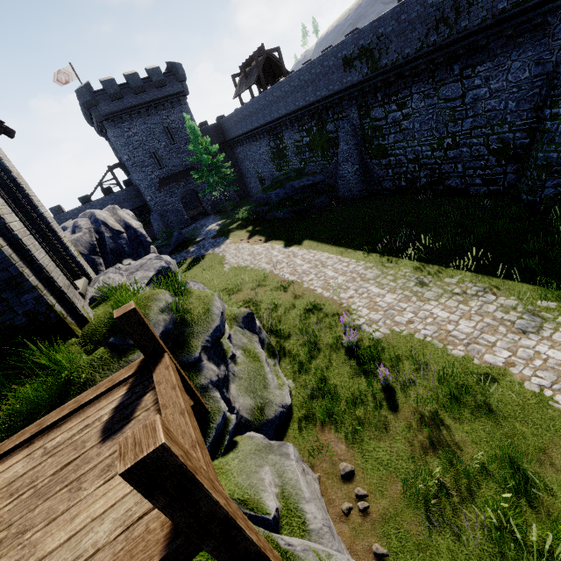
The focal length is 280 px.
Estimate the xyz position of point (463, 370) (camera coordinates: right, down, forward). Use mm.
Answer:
(4683, 2302, 7188)

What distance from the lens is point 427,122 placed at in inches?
666

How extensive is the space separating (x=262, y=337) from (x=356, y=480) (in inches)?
200

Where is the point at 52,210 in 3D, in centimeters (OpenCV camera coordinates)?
(-2961, -904, 3638)

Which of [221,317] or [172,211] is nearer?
[221,317]

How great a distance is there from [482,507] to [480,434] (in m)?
1.47

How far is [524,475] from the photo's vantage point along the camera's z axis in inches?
200

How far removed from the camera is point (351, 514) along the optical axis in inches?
214

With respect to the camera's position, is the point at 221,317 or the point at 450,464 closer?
the point at 450,464

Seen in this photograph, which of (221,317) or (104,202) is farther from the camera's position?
(104,202)

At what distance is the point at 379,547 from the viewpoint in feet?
16.0

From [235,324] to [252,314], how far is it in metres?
0.89

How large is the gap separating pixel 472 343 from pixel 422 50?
1568 centimetres

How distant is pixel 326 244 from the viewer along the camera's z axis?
56.2ft

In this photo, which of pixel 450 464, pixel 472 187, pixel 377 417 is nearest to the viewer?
pixel 450 464

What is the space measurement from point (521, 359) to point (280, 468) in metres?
6.38

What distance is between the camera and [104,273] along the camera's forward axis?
10.2 metres

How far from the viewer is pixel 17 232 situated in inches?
243

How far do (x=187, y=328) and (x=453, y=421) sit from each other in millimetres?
6484

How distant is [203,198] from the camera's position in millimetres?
38156

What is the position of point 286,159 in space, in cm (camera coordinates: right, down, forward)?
(63, -1333, 3102)

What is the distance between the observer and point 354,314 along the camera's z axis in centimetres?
1050

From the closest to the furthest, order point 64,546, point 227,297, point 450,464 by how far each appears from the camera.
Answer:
1. point 64,546
2. point 450,464
3. point 227,297
